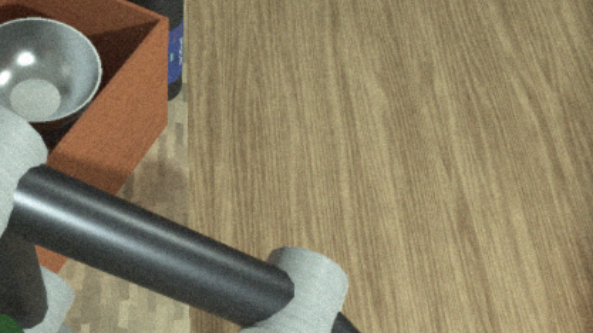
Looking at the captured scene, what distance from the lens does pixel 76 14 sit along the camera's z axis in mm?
1081

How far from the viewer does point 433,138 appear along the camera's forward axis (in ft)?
6.783

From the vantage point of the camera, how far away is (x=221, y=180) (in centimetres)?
191.3

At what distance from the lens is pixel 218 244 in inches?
28.55

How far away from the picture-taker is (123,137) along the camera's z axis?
41.03 inches

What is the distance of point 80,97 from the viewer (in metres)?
1.016

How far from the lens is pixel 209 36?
2.180 metres

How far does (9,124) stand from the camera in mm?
602
